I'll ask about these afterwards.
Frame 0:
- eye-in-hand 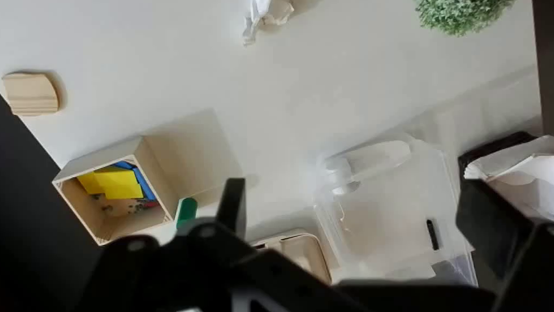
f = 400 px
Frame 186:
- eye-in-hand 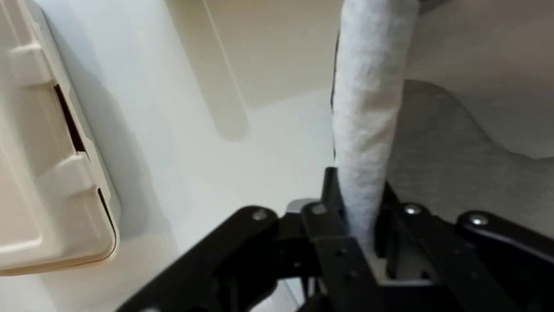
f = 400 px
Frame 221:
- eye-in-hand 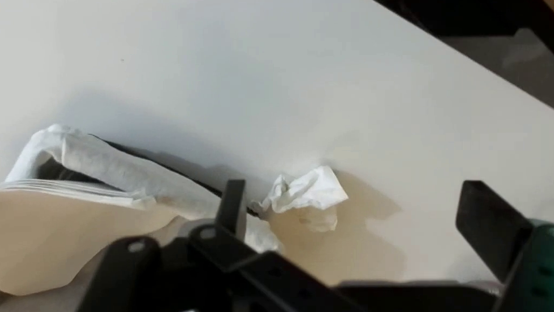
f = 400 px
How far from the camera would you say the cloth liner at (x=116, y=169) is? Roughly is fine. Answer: 0.25 m.
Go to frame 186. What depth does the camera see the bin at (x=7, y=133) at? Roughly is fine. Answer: 0.28 m, roughly.
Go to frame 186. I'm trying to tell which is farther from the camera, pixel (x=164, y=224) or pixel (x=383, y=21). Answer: Looks like pixel (x=164, y=224).
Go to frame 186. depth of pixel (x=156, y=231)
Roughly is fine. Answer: Roughly 0.36 m from the viewpoint.
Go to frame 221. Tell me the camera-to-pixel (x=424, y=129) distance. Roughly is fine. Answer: About 0.37 m from the camera.
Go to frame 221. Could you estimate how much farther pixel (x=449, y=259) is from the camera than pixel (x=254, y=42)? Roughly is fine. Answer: Something like 0.10 m.
